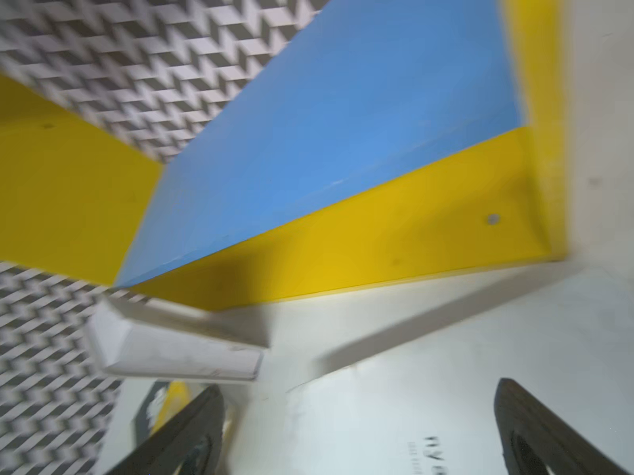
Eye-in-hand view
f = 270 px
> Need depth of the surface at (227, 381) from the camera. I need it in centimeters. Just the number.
30.9
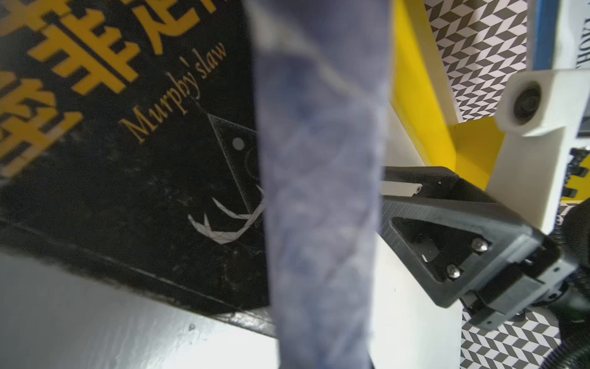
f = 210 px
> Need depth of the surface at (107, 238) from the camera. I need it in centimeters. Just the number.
8.5
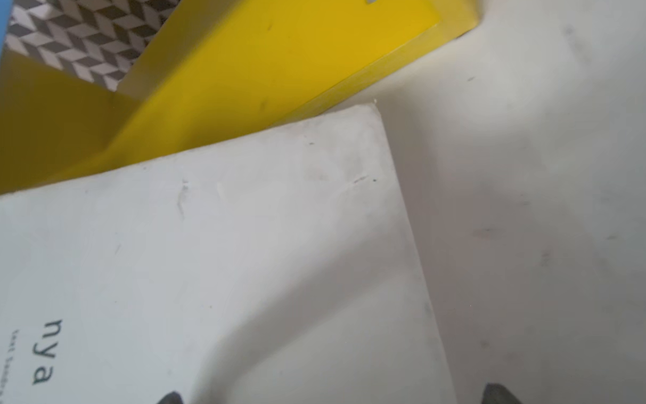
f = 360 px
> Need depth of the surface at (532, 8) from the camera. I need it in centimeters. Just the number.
13.7
